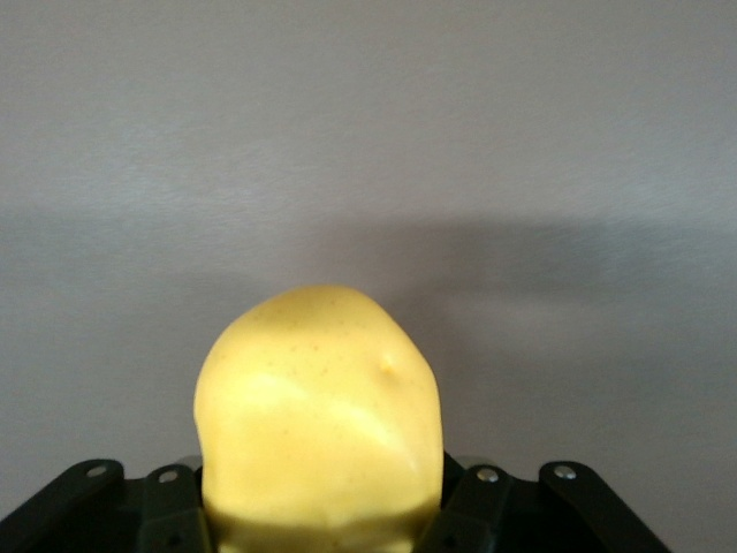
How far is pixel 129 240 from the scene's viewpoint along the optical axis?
18.4 cm

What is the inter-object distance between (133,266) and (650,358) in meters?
0.21

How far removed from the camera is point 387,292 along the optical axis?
0.18 m

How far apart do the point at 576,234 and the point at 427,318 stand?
0.07 meters

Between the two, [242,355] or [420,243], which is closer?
[242,355]

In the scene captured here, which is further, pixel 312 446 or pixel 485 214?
pixel 485 214

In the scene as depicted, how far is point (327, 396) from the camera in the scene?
0.335ft

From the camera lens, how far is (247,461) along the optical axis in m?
0.10

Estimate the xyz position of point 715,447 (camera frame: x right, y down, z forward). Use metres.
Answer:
(0.138, 0.067, 0.178)

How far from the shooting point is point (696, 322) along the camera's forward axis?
17.6cm

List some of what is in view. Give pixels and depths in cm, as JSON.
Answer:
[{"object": "potato", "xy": [319, 419], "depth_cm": 10.1}]

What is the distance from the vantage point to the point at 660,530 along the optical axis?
0.602ft

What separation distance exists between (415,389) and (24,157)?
18.7 cm

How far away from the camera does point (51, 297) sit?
189mm

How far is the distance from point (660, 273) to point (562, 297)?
4.1 centimetres

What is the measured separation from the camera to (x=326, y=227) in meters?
0.18

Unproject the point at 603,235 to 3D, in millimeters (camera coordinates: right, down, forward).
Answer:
(90, -18, 173)
